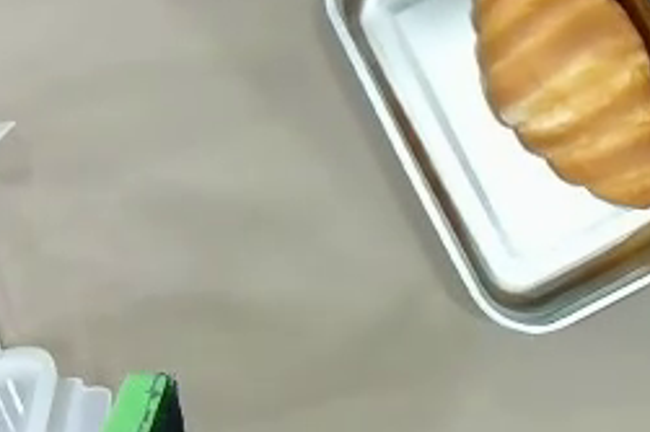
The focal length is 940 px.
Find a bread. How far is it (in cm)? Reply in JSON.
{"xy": [560, 50], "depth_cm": 39.0}
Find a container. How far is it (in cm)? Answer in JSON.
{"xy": [545, 252], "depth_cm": 42.6}
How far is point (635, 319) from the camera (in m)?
0.43
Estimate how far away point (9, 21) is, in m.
0.44
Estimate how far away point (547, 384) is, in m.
0.42
